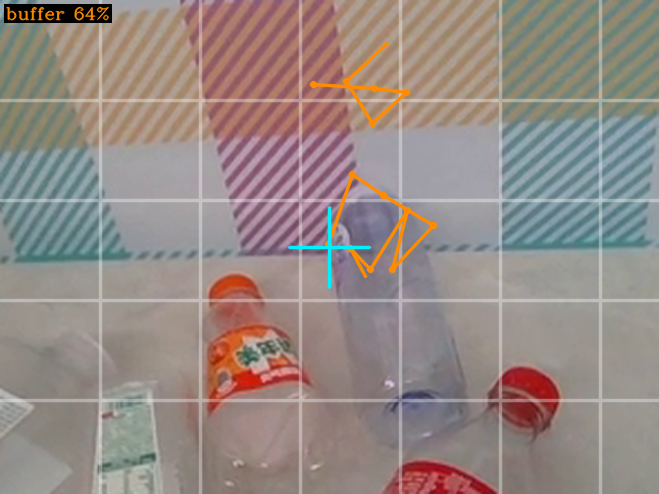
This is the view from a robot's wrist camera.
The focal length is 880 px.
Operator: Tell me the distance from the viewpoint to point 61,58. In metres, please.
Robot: 0.538 m.
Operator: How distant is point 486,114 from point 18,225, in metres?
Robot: 0.337 m.
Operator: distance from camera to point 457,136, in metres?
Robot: 0.533 m.
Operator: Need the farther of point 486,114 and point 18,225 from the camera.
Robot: Point 18,225.
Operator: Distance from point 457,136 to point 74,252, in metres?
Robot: 0.288 m.
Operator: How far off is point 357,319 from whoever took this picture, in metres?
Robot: 0.457 m.
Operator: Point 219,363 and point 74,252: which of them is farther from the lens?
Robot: Point 74,252.
